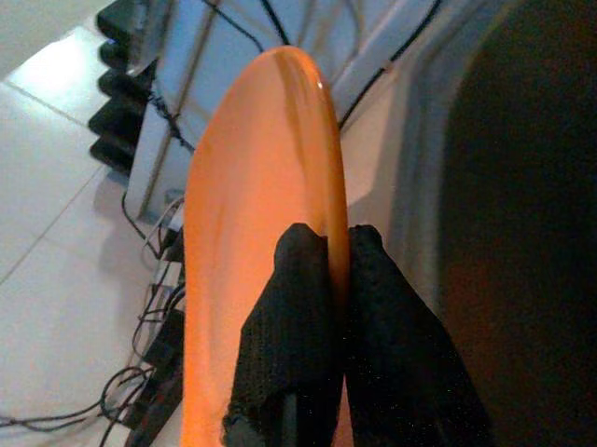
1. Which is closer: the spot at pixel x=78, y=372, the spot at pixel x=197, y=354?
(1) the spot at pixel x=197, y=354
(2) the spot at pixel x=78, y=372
(1)
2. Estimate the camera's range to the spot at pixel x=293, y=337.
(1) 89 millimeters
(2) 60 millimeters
(2)
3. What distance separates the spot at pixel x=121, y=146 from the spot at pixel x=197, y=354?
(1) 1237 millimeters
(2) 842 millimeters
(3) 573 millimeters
(3)
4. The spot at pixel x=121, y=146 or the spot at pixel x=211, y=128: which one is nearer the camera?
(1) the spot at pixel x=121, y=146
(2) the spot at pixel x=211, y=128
(2)
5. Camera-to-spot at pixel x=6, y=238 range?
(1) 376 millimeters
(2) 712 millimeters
(2)
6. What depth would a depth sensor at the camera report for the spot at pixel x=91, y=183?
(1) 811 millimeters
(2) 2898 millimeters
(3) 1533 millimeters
(1)
